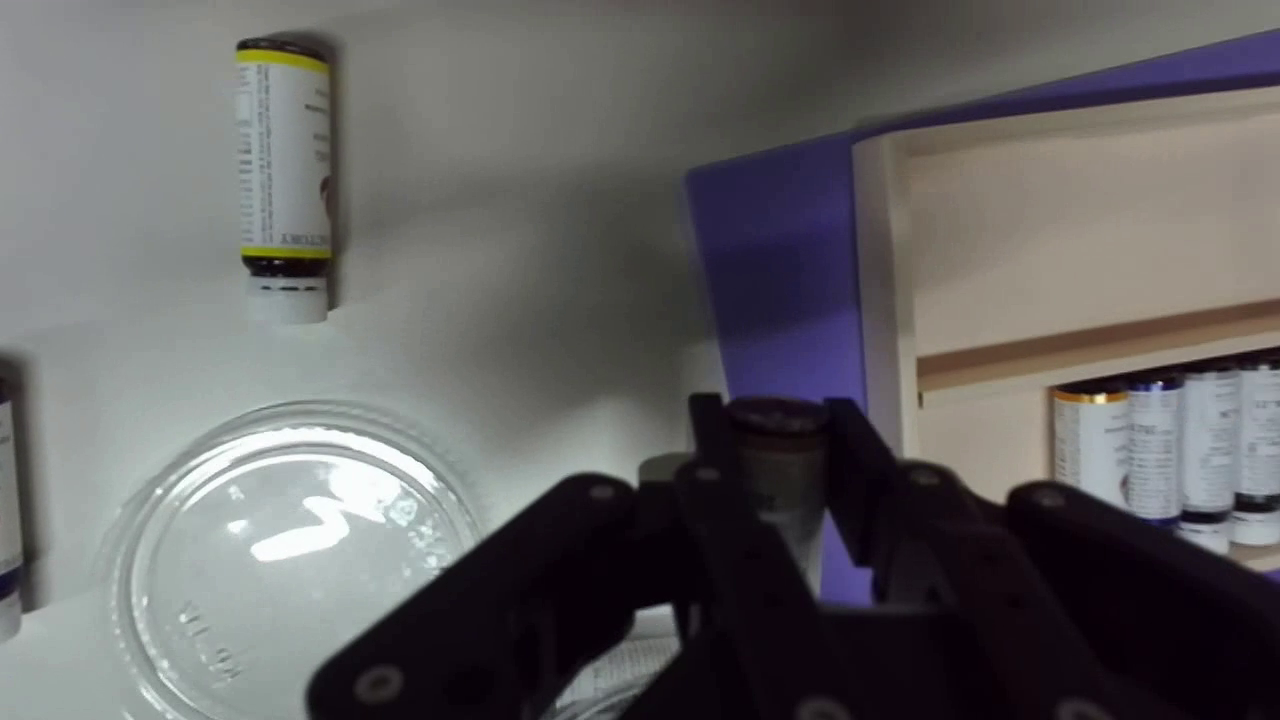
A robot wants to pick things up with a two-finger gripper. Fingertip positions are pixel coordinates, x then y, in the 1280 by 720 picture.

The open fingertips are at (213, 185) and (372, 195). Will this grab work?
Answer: Yes

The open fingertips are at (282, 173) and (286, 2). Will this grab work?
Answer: No

